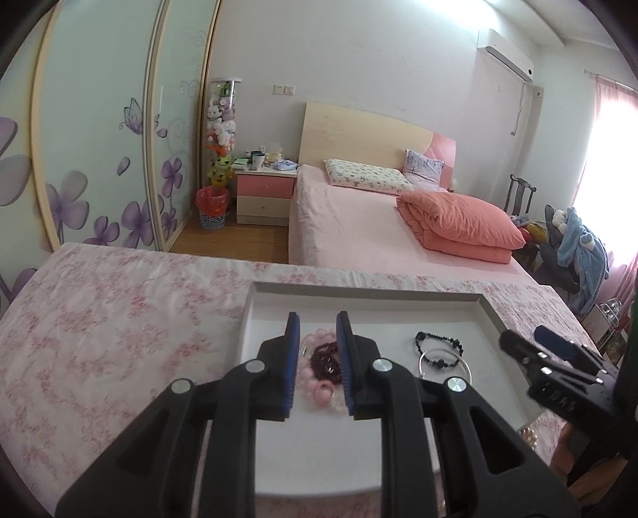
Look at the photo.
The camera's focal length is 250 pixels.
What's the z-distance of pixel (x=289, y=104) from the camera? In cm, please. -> 173.3cm.
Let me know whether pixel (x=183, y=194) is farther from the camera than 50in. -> Yes.
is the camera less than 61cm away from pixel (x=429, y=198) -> No.
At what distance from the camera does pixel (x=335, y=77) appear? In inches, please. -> 63.9in.
